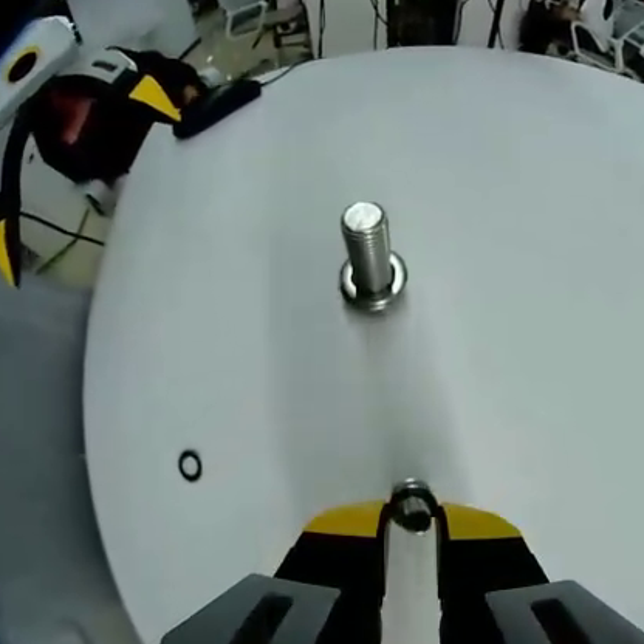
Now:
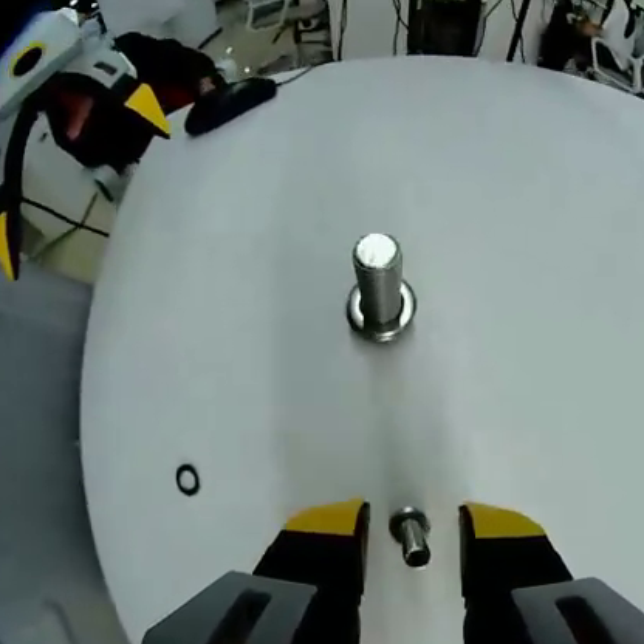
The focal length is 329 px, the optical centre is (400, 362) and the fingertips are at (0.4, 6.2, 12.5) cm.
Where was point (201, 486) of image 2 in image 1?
[204, 471]
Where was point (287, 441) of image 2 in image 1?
[285, 420]
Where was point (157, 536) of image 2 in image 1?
[163, 527]
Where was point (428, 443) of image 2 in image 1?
[426, 415]
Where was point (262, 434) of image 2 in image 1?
[261, 414]
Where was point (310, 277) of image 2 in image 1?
[302, 259]
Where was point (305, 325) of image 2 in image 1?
[299, 304]
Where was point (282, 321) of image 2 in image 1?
[277, 302]
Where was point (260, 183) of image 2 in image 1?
[250, 176]
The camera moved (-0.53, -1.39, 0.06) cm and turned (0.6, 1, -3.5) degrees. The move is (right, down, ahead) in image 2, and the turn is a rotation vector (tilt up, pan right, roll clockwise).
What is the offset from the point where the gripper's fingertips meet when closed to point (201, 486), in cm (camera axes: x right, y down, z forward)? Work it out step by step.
Same point in image 1: (204, 471)
Lens distortion: too large to triangulate
Estimated depth ≈ 15.4 cm
Right of the camera ≈ -11.4 cm
Down from the camera ≈ 7.1 cm
From the fingertips = (right, down, depth) - fingertips = (-11.4, 7.1, 15.4) - (0.4, 6.2, 12.5) = (-11.8, 0.9, 2.9) cm
Between the fingers? no
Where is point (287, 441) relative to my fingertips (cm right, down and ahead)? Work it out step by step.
Same point in image 1: (285, 420)
Lens distortion: too large to triangulate
Estimated depth ≈ 16.4 cm
Right of the camera ≈ -6.0 cm
Down from the camera ≈ 4.2 cm
From the fingertips = (right, down, depth) - fingertips = (-6.0, 4.2, 16.4) - (0.4, 6.2, 12.5) = (-6.4, -2.0, 3.9) cm
Between the fingers? no
